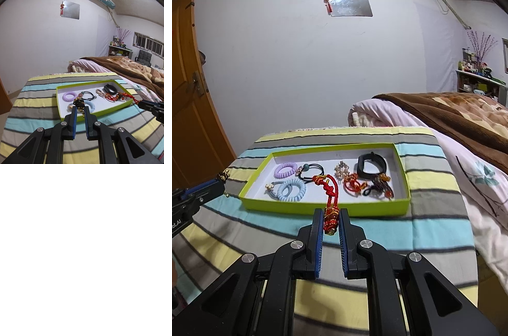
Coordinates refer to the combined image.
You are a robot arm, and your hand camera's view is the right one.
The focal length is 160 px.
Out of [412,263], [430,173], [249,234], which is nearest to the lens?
[412,263]

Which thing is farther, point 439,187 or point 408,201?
point 439,187

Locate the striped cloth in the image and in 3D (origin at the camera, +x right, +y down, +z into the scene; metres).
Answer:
[420, 230], at (0.110, 0.082, 0.182)

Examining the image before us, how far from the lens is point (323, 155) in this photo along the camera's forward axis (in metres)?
0.344

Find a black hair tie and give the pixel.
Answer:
[311,170]

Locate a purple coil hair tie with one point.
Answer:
(285, 170)

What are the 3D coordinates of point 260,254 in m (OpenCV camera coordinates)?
(-0.113, 0.124, 0.184)

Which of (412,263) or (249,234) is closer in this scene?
(412,263)

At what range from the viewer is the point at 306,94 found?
3.985ft

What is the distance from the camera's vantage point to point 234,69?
884 mm

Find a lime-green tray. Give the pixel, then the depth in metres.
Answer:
(369, 208), 0.205 metres

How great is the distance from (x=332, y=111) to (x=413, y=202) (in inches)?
50.52

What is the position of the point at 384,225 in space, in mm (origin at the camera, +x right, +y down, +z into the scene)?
(62, 78, 204)

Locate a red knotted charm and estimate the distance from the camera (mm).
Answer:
[331,222], 114 mm

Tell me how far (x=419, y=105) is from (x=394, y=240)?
1.925ft

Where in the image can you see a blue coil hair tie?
[291, 190]

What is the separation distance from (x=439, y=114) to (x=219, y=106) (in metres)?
1.544

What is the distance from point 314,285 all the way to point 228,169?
0.414 m

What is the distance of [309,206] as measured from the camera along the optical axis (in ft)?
0.709

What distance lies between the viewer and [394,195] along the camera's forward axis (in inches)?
9.44

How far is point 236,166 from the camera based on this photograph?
1.323 feet

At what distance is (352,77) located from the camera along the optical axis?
48.62 inches

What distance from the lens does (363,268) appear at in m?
0.062
